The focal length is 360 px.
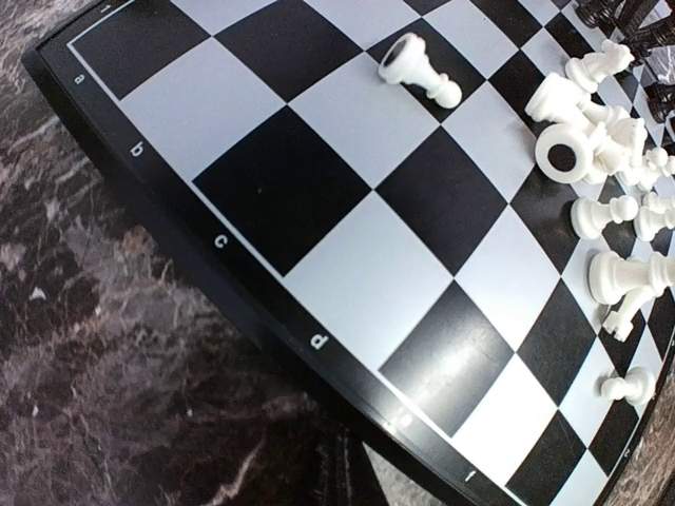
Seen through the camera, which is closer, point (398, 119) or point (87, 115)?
point (87, 115)

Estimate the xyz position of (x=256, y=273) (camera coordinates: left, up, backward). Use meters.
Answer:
(0.016, -0.004, -0.081)

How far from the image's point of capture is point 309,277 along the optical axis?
0.08 m

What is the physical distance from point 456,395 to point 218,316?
6.7cm

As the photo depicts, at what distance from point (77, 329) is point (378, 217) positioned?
0.290ft

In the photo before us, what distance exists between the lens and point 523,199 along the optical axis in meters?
0.10

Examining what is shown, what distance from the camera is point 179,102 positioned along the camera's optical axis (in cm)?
8.4

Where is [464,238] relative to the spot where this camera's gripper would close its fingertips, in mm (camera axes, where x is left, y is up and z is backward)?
(-35, 58, -2)

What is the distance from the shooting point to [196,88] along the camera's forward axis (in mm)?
86

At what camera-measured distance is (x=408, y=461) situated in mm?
82

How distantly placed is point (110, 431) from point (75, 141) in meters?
0.09

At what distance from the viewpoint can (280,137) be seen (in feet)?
0.29

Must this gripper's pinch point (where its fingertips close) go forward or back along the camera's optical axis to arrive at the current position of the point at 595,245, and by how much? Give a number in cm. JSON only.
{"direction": "forward", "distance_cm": 1.8}

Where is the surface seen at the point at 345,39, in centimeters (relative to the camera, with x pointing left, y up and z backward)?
(-0.5, 6.8, -10.1)

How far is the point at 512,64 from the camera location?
0.384 ft

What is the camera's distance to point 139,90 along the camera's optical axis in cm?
8.2

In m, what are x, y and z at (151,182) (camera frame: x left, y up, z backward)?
(0.043, 0.017, -0.079)

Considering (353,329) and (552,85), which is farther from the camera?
(552,85)

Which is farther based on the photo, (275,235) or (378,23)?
(378,23)

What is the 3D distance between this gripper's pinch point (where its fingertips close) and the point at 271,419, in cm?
2.0

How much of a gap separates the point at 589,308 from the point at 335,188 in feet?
0.32

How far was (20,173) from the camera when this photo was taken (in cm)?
8.3

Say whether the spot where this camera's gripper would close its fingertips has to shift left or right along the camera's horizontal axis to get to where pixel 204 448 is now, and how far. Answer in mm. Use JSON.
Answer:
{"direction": "left", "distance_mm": 37}

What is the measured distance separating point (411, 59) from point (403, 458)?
107mm

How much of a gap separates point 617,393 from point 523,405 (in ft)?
0.16
